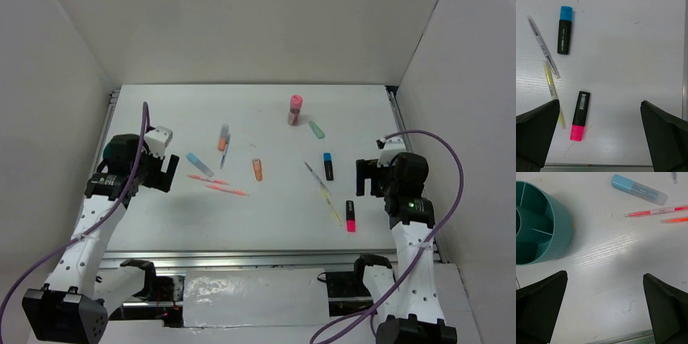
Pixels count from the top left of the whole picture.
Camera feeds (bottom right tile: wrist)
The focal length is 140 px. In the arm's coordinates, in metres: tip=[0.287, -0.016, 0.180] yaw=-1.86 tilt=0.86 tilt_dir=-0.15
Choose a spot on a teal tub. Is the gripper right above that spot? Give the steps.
Teal tub: at (524, 222)
Where the gripper would land: (620, 264)
Error right in the picture: about -0.143 m
Error up in the picture: about 0.072 m
Picture right, in the arm's axes = (cos(yaw), sin(yaw)) = (cos(-1.86), sin(-1.86)) = (-0.285, -0.958)
Picture up, in the arm's axes = (-sin(yaw), cos(yaw)) = (0.958, -0.285)
Move = error right * picture right + error up * picture up = -0.143 * (-0.285, -0.958) + 0.072 * (0.958, -0.285) = (0.110, 0.116) m
Target = tip + move = (0.287, -0.016) + (0.110, 0.116) = (0.397, 0.100) m
Length of the move = sqrt(0.110^2 + 0.116^2) = 0.160 m
Lined up (within 0.02 m)? 0.160 >= 0.02, so no
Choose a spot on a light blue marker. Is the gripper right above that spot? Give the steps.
Light blue marker: at (638, 190)
Where the gripper would land: (620, 264)
Error right in the picture: about 0.039 m
Error up in the picture: about 0.152 m
Picture right, in the arm's axes = (cos(yaw), sin(yaw)) = (cos(-1.86), sin(-1.86)) = (-0.285, -0.958)
Picture up, in the arm's axes = (-sin(yaw), cos(yaw)) = (0.958, -0.285)
Move = error right * picture right + error up * picture up = 0.039 * (-0.285, -0.958) + 0.152 * (0.958, -0.285) = (0.135, -0.081) m
Target = tip + move = (0.287, -0.016) + (0.135, -0.081) = (0.422, -0.097) m
Length of the move = sqrt(0.135^2 + (-0.081)^2) = 0.157 m
Lined up (within 0.02 m)? 0.157 >= 0.02, so no
